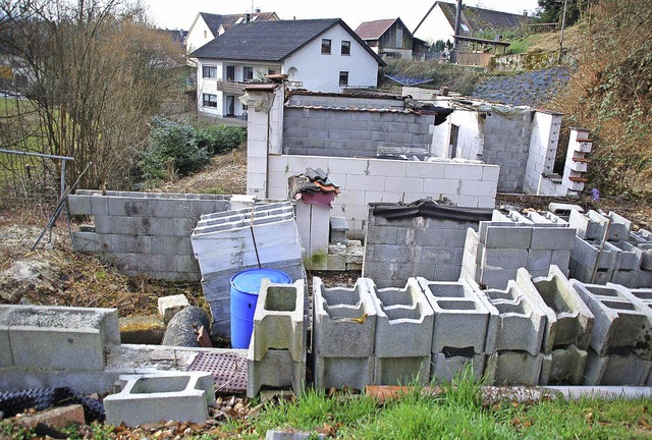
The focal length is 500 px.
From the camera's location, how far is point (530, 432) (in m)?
3.19

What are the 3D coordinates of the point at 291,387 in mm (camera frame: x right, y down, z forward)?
(-262, 1284, 3797)

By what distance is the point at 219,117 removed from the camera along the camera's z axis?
35688 millimetres

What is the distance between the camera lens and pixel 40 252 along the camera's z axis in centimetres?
698

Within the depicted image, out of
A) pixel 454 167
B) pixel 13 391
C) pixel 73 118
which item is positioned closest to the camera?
pixel 13 391

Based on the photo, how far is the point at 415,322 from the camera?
3.66 meters

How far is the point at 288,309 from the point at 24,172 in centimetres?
866

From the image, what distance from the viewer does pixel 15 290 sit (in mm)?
5961

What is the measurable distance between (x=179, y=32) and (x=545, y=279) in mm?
75266

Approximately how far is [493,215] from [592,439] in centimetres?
342

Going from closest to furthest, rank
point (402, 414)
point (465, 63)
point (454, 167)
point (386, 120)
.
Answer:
point (402, 414) < point (454, 167) < point (386, 120) < point (465, 63)

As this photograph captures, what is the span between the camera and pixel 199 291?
723 centimetres

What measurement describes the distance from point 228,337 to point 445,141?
37.3 ft

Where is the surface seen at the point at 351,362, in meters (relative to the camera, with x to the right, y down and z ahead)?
(0.20, 1.08, 3.77)

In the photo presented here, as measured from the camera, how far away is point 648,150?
42.9 feet

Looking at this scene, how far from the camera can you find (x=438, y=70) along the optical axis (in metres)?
33.6

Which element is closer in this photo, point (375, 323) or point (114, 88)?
point (375, 323)

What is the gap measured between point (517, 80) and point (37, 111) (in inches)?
778

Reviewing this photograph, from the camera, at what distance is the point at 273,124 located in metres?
10.7

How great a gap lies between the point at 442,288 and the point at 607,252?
227 centimetres

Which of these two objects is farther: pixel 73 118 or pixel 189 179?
pixel 189 179

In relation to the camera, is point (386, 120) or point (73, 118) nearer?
point (73, 118)

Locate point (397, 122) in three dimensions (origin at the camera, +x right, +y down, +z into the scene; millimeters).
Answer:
(1821, -2467, 12562)
